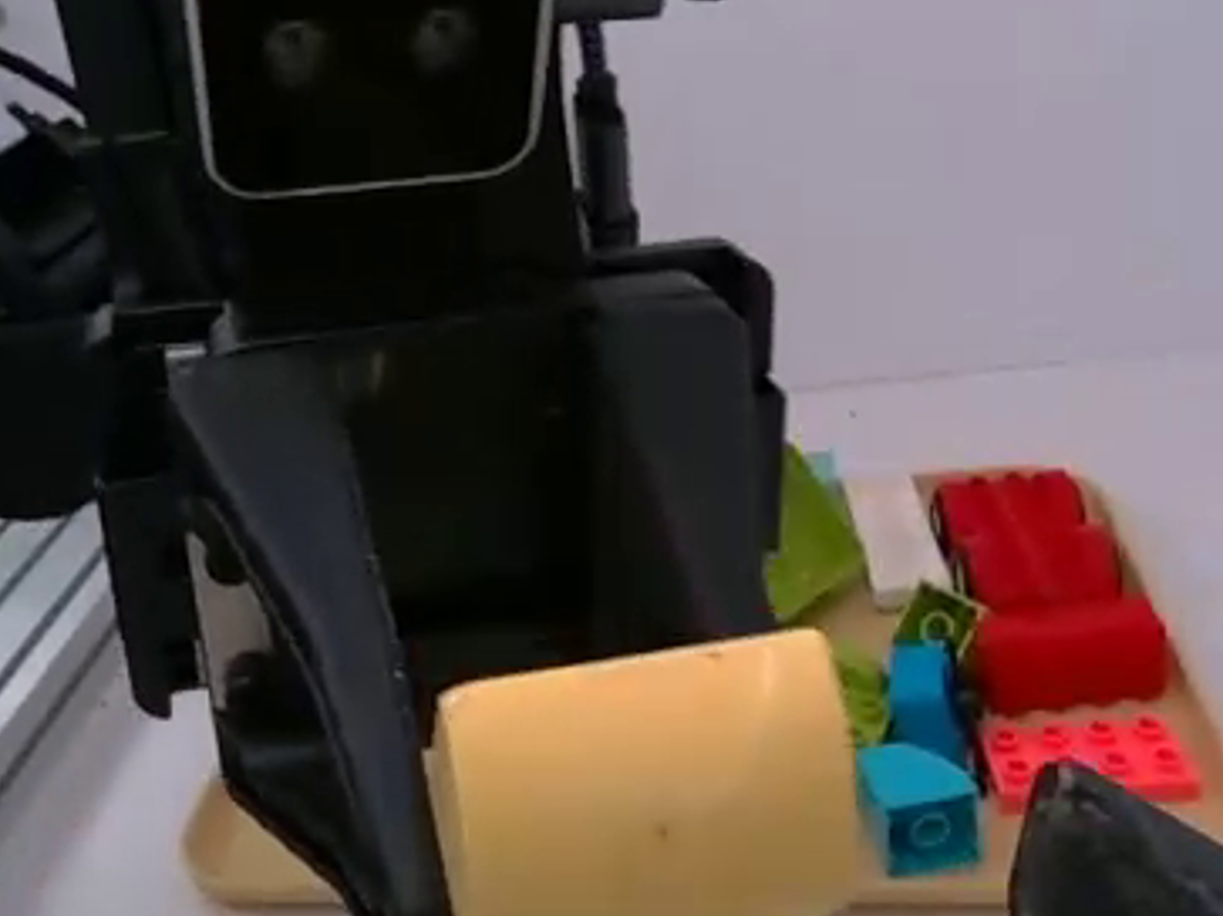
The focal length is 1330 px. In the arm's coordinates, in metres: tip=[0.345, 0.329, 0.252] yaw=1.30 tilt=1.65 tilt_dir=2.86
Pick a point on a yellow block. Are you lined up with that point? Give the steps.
Yellow block: pixel (658, 809)
Spot straight below the gripper: (451, 896)
Error right in the image ~ 0.016 m
Error up in the image ~ 0.006 m
Image right, in the arm's axes = (cos(yaw), sin(yaw)) = (cos(1.30), sin(1.30)) = (0.267, 0.964)
Image up, in the arm's axes = (-sin(yaw), cos(yaw)) = (-0.964, 0.267)
Move = error right * image right + error up * image up = 0.016 * (0.267, 0.964) + 0.006 * (-0.964, 0.267) = (-0.002, 0.017) m
Target = tip + move = (0.345, 0.329) + (-0.002, 0.017) = (0.343, 0.346) m
Distance to move = sqrt((-0.002)**2 + 0.017**2) = 0.017 m
Lined up (within 0.02 m)? 0.017 < 0.02, so yes
